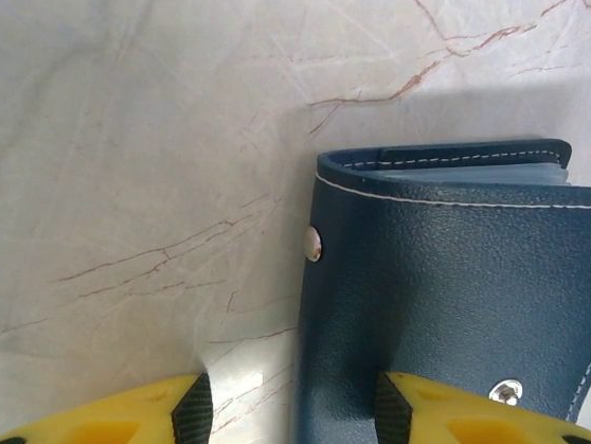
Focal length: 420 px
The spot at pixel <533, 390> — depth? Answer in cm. 10.2 cm.
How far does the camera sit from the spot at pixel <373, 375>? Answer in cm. 8.8 cm.
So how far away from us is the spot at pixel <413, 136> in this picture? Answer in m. 0.090 m.
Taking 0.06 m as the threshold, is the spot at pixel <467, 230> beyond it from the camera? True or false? True.
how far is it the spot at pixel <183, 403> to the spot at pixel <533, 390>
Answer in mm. 85 mm.
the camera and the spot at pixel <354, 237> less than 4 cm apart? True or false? False.
